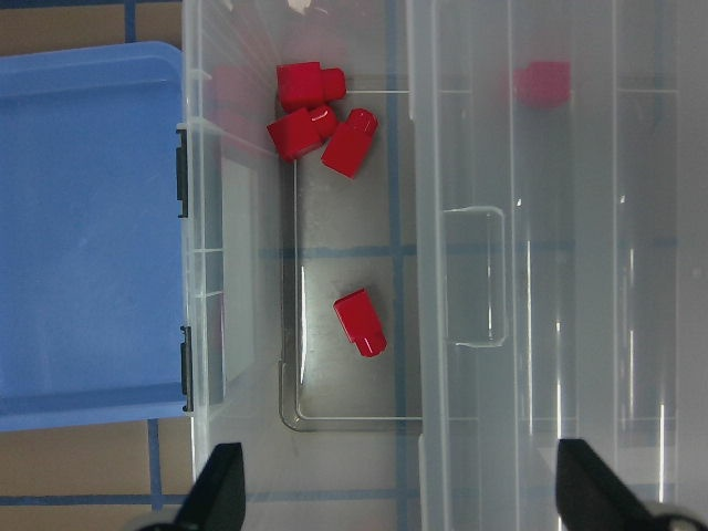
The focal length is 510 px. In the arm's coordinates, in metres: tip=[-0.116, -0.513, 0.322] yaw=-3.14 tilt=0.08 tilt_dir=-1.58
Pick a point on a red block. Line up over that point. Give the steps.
Red block: pixel (355, 310)
Going straight down, the gripper lands at: (374, 324)
Gap right in the image ≈ -0.016 m
Gap up in the image ≈ 0.013 m
Image right, in the arm's axes = (cos(yaw), sin(yaw)) = (cos(-3.14), sin(-3.14)) = (-1.000, -0.002)
Image up, in the arm's axes = (-sin(yaw), cos(yaw)) = (0.002, -1.000)
Move = gap right · image right + gap up · image up = -0.016 · (-1.000, -0.002) + 0.013 · (0.002, -1.000) = (0.016, -0.013) m
New position = tip + move = (-0.116, -0.513) + (0.016, -0.013) = (-0.100, -0.526) m
Distance to move = √(0.016² + (-0.013)²) = 0.021 m
Lined up before the move (within 0.02 m)? 0.021 ≥ 0.02, so no
